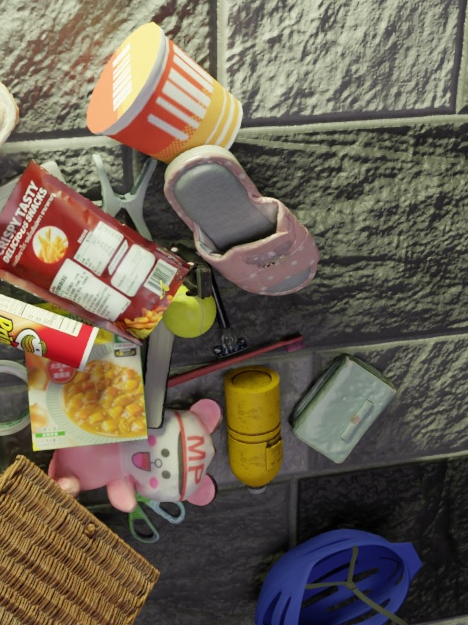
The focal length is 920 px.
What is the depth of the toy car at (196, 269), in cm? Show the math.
Opposite edges: (180, 240), (206, 298)
Real span across the line of sight ~ 7.3 cm
Apparent span = sqrt((206 - 180)**2 + (298 - 240)**2) = 64 px
Depth = focal length * real span / apparent span = 920 * 7.3 / 64 = 104.9 cm
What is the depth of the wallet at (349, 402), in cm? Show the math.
Opposite edges: (372, 366), (309, 447)
Real span across the line of sight ~ 13.4 cm
Apparent span = sqrt((372 - 309)**2 + (447 - 366)**2) = 103 px
Depth = focal length * real span / apparent span = 920 * 13.4 / 103 = 119.7 cm
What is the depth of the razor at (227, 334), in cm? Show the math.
Opposite edges: (208, 267), (245, 349)
Real span across the line of sight ~ 10.8 cm
Apparent span = sqrt((245 - 208)**2 + (349 - 267)**2) = 90 px
Depth = focal length * real span / apparent span = 920 * 10.8 / 90 = 110.4 cm
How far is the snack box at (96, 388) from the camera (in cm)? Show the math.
Opposite edges: (27, 391), (143, 391)
Real span across the line of sight ~ 13.4 cm
Apparent span = 143 - 27 = 116 px
Depth = focal length * real span / apparent span = 920 * 13.4 / 116 = 106.3 cm
